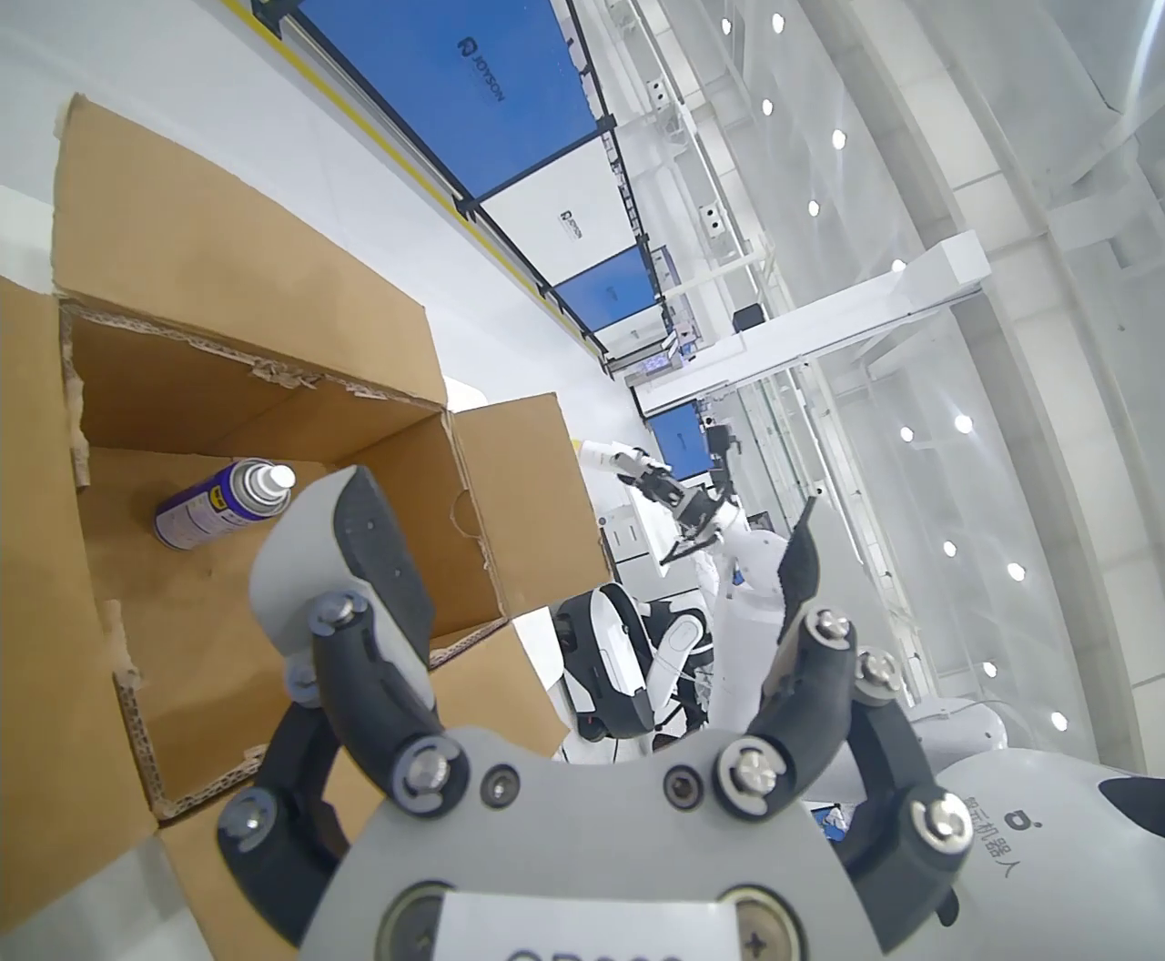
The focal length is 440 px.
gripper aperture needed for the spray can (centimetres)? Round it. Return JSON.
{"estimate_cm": 4}
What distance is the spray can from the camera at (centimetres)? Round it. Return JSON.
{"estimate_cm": 29}
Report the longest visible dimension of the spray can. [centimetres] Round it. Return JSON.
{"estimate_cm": 11}
